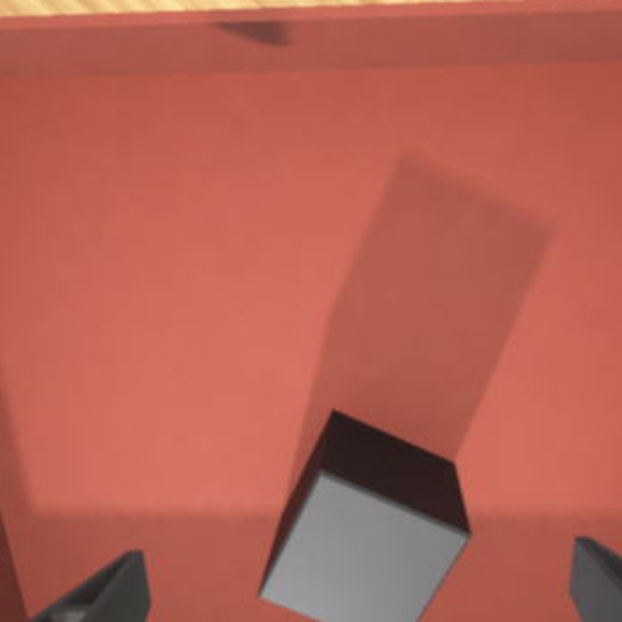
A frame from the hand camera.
Prompt: Which way is the bin @ 403,280 from the fingertips, left or right, and how far?
Response: Right: 14 millimeters

Prompt: To center the gripper on pixel 542,266, go left or right?
(A) left (B) right
Response: (B) right

Prompt: Is pixel 410,45 to the gripper's left or to its right?
(A) left (B) right
Response: (B) right

Prompt: After a 60 millimeters push forward along its pointing axis, is the end effector still shy of the block @ 368,533?
(A) Yes (B) No
Response: (B) No

Prompt: up or down, gripper frame, gripper line to pixel 542,266, how far
(A) up: 47 millimeters (B) down: 47 millimeters
Response: (A) up: 47 millimeters

